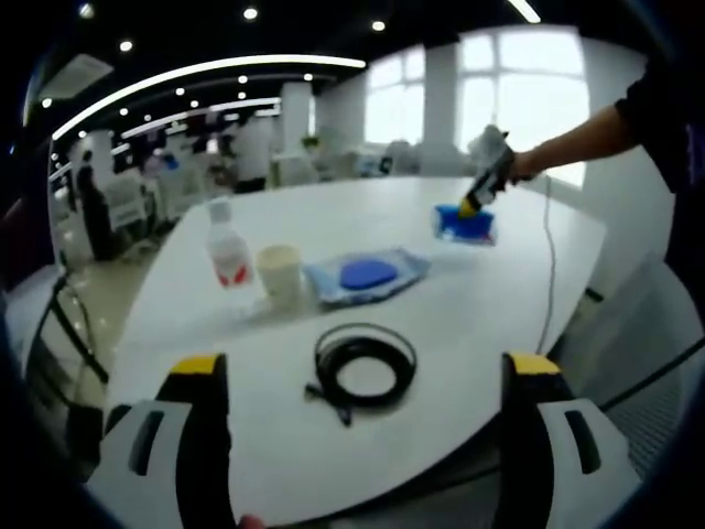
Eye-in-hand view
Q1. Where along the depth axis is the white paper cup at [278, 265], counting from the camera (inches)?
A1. 12.1 in.

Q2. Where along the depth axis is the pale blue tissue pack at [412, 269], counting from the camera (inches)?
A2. 17.0 in.

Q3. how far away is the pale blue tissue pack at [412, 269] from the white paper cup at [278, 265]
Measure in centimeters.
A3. Looks like 24.5 cm.

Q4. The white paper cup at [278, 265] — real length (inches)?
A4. 3.8 in, roughly.

